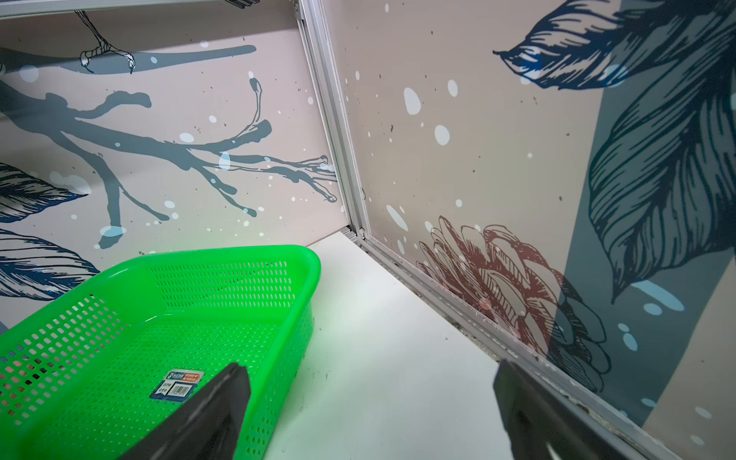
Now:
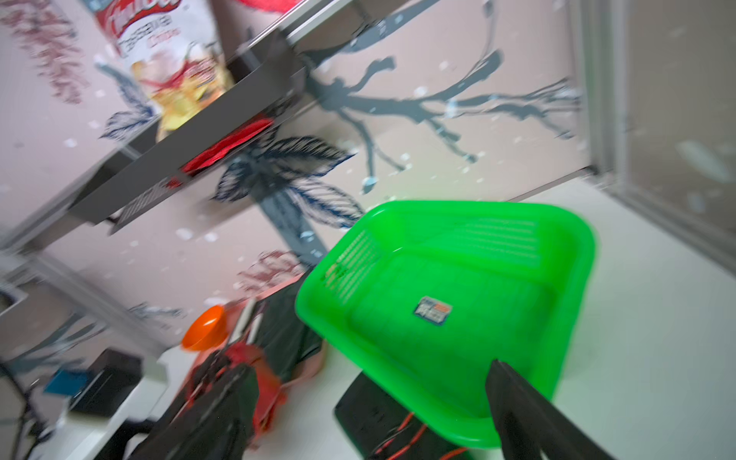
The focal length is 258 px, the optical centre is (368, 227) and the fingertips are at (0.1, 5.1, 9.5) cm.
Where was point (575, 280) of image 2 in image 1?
[296, 300]
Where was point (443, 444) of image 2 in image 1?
out of view
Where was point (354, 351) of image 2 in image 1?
out of view
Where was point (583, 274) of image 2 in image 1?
[307, 294]
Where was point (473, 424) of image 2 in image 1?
out of view
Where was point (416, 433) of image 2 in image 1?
out of view
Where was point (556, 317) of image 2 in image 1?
[273, 337]
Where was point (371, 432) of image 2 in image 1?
out of view
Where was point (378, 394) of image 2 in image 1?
out of view
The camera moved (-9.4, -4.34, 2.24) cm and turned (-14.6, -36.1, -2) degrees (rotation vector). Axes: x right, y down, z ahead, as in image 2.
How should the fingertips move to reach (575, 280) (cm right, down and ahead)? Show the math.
Same point in image 1: (296, 300)
Lens distortion: small
Corrected for the turn = (296, 300) rotated by (14.6, 36.1, 2) degrees = (464, 232)
Shift in x = 464 - 575 = -111 px
Pixels from centre = 464 - 368 = 96 px
Depth = (focal length · move right - pixels from centre · move ahead) / shift = (258 · (-9.4) - 96 · 2.24) / (-111) = (-2425.2 - 215.04) / (-111) = -2640.24 / (-111) = 23.8 cm
Right of the camera ≈ 19.0 cm
Down from the camera ≈ 4.5 cm
From the fingertips = (right, down, depth) - fingertips = (19.0, 4.5, 23.8) - (0.1, 5.1, 9.5) = (18.9, -0.6, 14.3) cm
Between the fingers? no
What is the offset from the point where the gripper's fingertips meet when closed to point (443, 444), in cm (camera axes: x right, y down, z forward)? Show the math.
Same point in image 1: out of view, so can't triangulate
Depth by eye ≈ 24.4 cm
Right of the camera ≈ 7.0 cm
Down from the camera ≈ 19.2 cm
From the fingertips = (right, down, depth) - fingertips = (7.0, 19.2, 24.4) - (0.1, 5.1, 9.5) = (6.9, 14.1, 14.9) cm
Between the fingers? no
